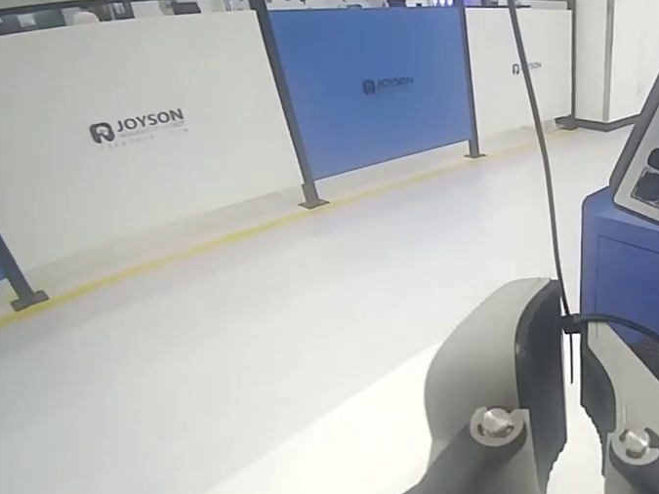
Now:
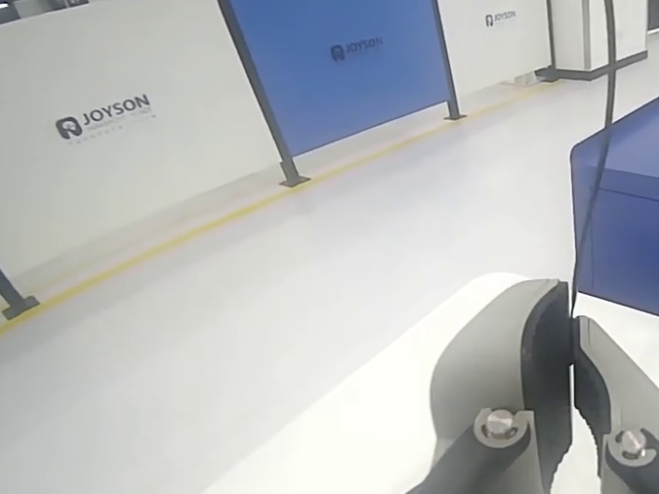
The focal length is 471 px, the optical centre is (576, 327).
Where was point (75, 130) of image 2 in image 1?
[108, 135]
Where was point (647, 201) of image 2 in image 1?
[653, 253]
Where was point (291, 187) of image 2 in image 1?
[310, 209]
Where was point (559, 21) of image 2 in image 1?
[582, 74]
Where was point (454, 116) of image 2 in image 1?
[474, 155]
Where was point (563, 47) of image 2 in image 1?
[584, 99]
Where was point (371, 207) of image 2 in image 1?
[385, 234]
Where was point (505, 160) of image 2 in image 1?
[519, 200]
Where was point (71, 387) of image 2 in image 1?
[70, 384]
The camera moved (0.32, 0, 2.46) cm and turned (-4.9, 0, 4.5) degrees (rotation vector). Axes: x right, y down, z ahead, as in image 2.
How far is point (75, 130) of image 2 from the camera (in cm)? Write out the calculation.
In image 1: (108, 135)
Lens distortion: too large to triangulate
Estimated depth ≈ 198.1 cm
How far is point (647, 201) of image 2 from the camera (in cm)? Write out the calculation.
In image 1: (653, 253)
Lens distortion: small
Corrected for the turn = (653, 253) rotated by (4.9, 0, -4.5) degrees = (647, 205)
Disparity in y = 205 - 201 = 4 px, too small to triangulate
Estimated depth ≈ 60.5 cm
